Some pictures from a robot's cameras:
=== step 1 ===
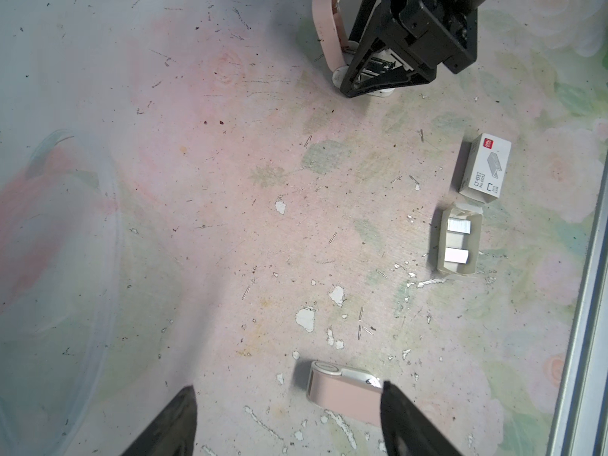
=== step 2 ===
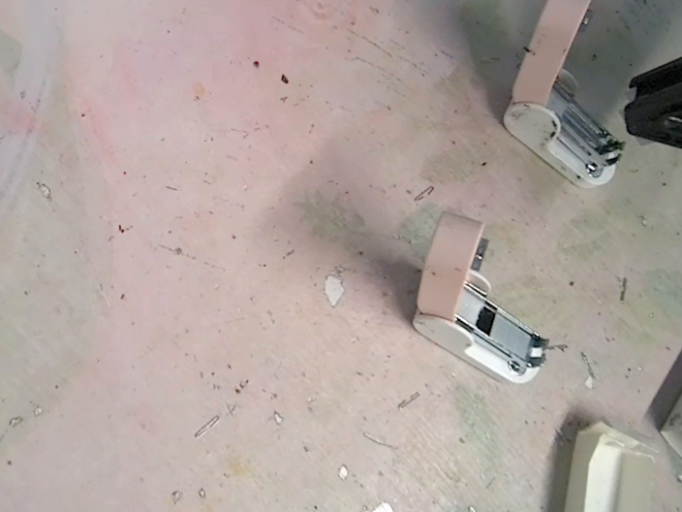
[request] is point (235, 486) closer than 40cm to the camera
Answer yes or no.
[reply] Yes.
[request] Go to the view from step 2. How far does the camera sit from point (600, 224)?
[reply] ~39cm.
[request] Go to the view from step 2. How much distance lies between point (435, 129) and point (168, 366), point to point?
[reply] ~18cm.
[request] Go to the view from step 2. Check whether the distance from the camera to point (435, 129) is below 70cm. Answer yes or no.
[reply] Yes.
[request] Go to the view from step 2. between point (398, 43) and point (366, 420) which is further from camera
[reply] Point (398, 43).
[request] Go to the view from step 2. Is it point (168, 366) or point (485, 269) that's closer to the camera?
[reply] Point (168, 366).
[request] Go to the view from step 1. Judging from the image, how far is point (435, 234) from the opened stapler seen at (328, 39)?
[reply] ~19cm.
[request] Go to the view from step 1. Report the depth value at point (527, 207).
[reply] ~28cm.
